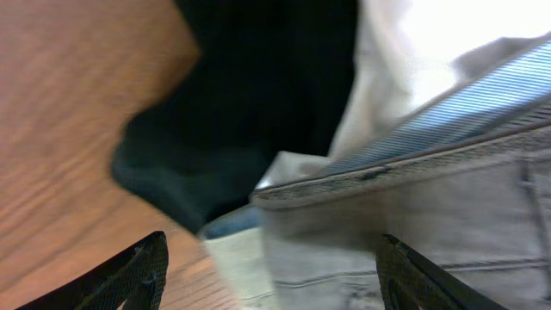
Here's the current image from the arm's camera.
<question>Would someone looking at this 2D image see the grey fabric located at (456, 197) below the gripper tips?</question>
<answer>No.</answer>
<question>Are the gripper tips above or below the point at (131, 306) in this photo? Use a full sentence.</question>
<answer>The gripper tips appear above the point at (131, 306) in the photo.</answer>
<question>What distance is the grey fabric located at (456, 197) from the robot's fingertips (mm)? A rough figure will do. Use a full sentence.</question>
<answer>The distance separating the grey fabric located at (456, 197) from the fingertips is 62 mm.</answer>
